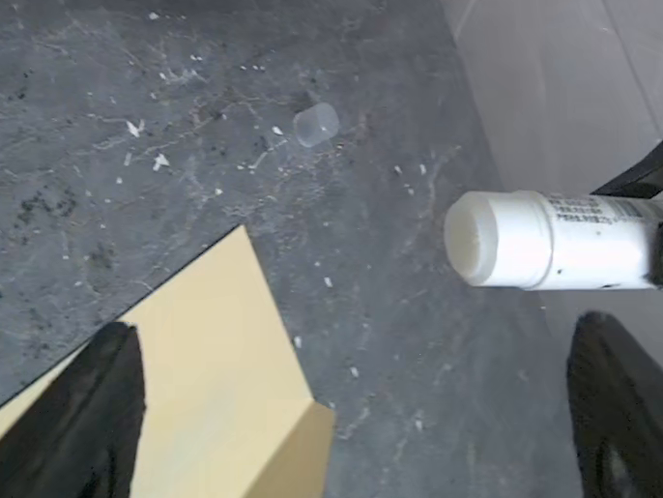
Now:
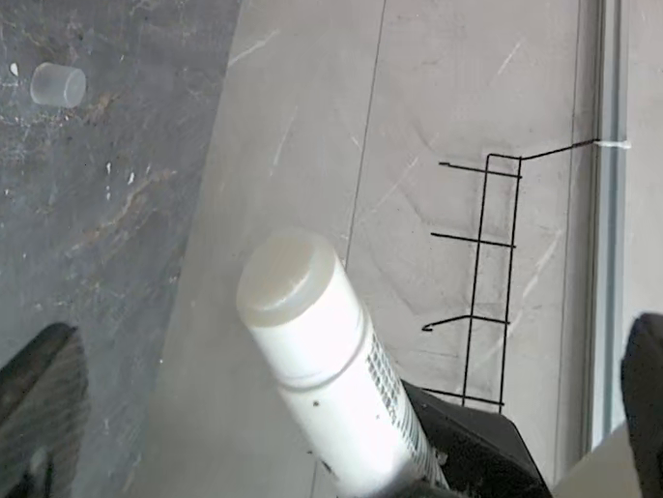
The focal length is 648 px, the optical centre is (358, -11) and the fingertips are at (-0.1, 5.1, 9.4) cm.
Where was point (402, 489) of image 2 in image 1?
[654, 246]
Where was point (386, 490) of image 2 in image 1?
[647, 257]
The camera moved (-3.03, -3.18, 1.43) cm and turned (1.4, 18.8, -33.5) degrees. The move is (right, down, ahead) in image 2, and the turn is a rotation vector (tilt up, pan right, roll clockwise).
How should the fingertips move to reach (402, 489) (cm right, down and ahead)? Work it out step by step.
Same point in image 1: (654, 246)
Lens distortion: small, but non-square pixels can throw off triangulation
Estimated depth ≈ 15.2 cm
Right of the camera ≈ 1.0 cm
Down from the camera ≈ 11.0 cm
From the fingertips = (right, down, depth) - fingertips = (1.0, 11.0, 15.2) - (-0.1, 5.1, 9.4) = (1.1, 5.9, 5.8) cm
Between the fingers? no
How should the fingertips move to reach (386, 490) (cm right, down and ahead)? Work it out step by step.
Same point in image 1: (647, 257)
Lens distortion: small, but non-square pixels can throw off triangulation
Estimated depth ≈ 15.1 cm
Right of the camera ≈ 0.6 cm
Down from the camera ≈ 10.9 cm
From the fingertips = (right, down, depth) - fingertips = (0.6, 10.9, 15.1) - (-0.1, 5.1, 9.4) = (0.7, 5.8, 5.7) cm
Between the fingers? no
